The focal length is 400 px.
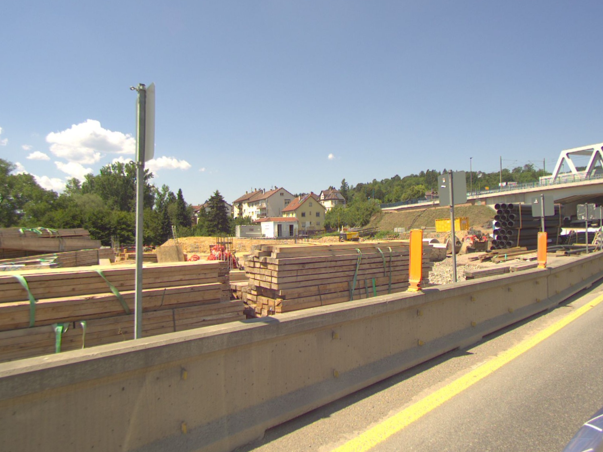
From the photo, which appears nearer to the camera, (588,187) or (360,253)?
(360,253)

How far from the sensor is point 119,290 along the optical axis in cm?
552

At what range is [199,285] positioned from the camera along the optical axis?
6092mm

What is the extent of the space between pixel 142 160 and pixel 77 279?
10.4ft

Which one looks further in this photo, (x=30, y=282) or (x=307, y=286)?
(x=307, y=286)

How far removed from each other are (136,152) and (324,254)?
5980 mm

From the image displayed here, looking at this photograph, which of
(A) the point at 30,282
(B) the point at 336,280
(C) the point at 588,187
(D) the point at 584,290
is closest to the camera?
(A) the point at 30,282

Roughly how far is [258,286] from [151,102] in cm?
588

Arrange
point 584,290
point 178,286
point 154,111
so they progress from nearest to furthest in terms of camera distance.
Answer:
point 154,111 → point 178,286 → point 584,290

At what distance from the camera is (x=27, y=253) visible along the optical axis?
11.8 m

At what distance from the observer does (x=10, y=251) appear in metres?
11.3

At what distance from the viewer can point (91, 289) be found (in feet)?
17.5

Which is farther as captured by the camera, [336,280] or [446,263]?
[446,263]

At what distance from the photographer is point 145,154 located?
274cm

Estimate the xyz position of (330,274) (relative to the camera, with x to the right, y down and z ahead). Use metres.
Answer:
(0.60, 0.99, 8.54)

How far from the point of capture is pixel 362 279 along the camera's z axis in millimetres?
9180

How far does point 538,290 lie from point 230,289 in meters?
6.19

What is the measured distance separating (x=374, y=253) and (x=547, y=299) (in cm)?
342

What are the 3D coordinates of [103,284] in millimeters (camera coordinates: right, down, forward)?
(-2772, 793, 5421)

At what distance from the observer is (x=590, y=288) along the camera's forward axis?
10984mm

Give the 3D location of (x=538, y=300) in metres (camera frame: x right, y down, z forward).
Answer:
(4.38, 1.33, 7.74)

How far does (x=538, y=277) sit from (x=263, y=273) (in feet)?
17.0

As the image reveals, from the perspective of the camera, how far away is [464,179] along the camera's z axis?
21.4 ft
